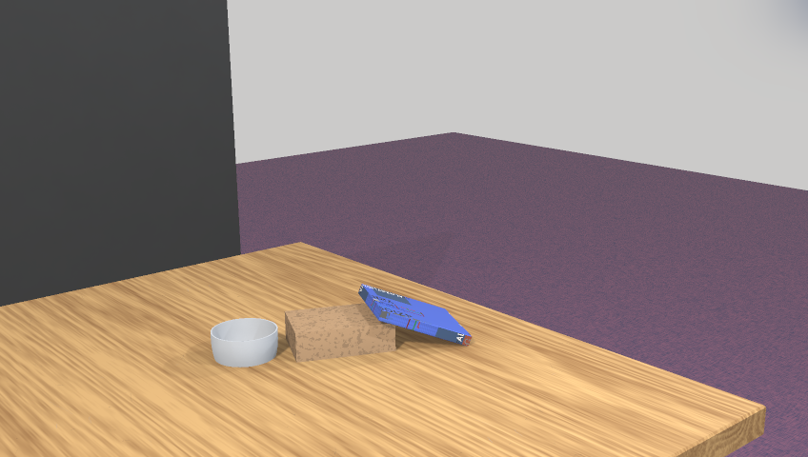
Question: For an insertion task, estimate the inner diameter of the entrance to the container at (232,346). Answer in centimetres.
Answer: 6.3

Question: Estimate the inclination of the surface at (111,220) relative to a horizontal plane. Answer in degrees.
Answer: 90

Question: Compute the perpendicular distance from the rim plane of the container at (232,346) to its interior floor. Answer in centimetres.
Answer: 2.4

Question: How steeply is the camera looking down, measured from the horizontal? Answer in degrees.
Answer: 15

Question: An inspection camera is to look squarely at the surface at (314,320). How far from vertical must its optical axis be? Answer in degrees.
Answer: 0

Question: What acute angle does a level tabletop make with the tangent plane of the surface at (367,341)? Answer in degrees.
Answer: 90

